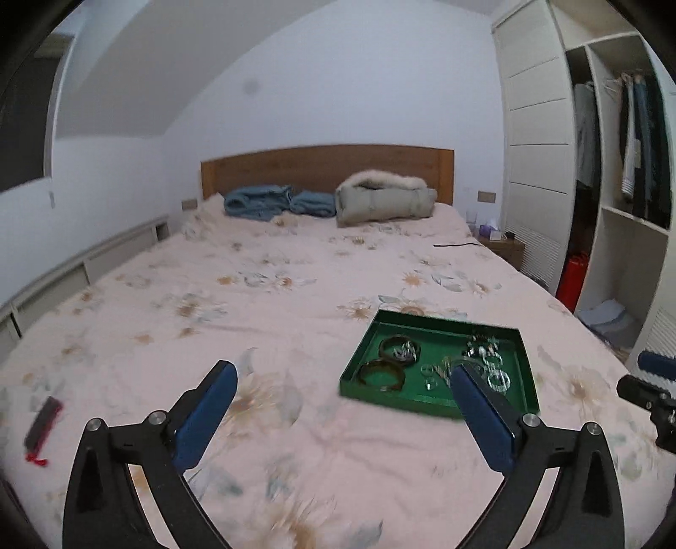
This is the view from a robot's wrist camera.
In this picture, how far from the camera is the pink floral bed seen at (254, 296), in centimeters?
66.1
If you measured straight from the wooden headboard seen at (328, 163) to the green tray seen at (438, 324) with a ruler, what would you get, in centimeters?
150.2
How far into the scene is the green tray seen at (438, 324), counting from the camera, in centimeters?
49.9
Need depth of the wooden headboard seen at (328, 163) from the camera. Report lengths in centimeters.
164.1
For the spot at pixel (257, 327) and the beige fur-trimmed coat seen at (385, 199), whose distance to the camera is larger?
beige fur-trimmed coat seen at (385, 199)
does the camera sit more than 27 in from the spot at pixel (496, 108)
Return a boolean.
true
